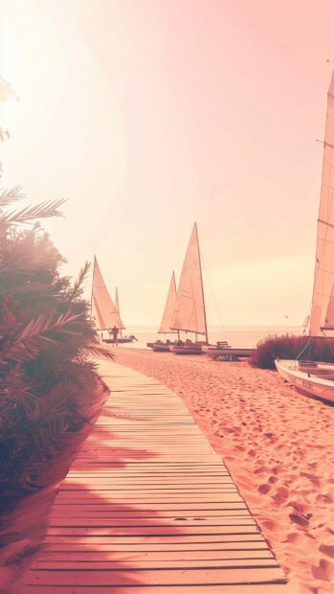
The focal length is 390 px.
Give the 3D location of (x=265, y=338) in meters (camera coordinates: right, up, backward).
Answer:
(5.91, -2.50, -23.38)

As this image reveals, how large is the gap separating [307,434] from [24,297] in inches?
236

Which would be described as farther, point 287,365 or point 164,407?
point 287,365

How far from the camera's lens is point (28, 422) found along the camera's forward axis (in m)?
4.18

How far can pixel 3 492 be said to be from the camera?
170 inches

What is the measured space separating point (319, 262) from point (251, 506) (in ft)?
37.5

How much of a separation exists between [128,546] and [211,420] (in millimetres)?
5838

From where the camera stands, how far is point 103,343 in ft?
212

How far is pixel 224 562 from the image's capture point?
9.23 feet

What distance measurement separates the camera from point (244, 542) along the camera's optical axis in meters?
3.07

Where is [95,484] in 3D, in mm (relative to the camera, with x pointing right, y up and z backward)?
(-780, -2033, -4238)

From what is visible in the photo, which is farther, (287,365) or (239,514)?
(287,365)

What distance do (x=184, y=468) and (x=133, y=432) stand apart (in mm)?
1956

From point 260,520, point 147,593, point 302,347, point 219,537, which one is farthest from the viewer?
point 302,347

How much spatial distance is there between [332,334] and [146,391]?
7.90 metres

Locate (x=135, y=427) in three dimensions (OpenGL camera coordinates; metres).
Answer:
(-0.56, -2.33, -6.96)

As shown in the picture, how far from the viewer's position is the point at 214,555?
2.91 metres

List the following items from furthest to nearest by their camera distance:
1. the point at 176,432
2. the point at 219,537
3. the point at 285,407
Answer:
the point at 285,407 > the point at 176,432 > the point at 219,537

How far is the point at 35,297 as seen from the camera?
569 centimetres

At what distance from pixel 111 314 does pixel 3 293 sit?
156ft

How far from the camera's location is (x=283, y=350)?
69.7 feet

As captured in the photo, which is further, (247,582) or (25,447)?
(25,447)

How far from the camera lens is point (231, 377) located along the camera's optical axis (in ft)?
55.5
